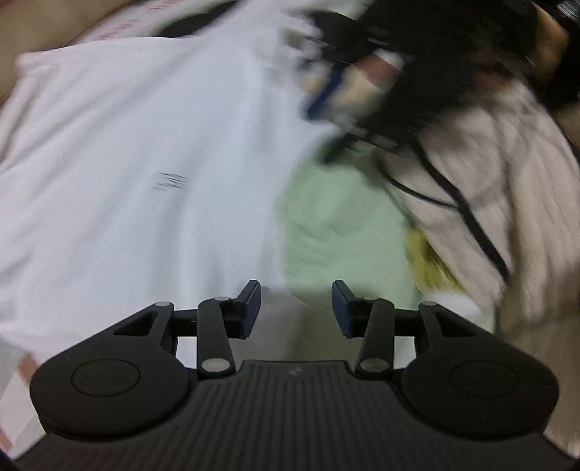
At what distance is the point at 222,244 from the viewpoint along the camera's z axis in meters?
0.232

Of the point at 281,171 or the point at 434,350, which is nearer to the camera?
the point at 434,350

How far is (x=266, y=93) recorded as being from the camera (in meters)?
0.286

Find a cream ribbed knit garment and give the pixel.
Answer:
[508, 188]

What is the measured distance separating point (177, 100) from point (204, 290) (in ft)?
0.711

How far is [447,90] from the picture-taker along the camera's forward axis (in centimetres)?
10.5

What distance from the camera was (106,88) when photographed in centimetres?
26.8

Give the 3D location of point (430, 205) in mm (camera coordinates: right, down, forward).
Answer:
(113, -17, 202)

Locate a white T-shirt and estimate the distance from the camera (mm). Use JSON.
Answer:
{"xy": [144, 152], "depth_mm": 252}

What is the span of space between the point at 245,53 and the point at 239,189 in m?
0.203

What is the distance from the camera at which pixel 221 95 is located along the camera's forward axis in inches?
10.94

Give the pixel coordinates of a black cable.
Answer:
(467, 217)

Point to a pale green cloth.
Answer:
(336, 225)

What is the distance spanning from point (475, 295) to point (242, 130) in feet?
0.916

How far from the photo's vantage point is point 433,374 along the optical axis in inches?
2.09

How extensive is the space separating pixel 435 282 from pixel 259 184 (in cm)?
18.3

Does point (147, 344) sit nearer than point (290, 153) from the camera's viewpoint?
Yes

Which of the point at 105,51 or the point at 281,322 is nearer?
the point at 281,322

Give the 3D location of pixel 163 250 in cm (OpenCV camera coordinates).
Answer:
(-11.7, 2.2, 22.6)

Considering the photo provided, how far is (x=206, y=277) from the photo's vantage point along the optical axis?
221mm

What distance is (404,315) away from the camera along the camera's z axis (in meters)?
0.088
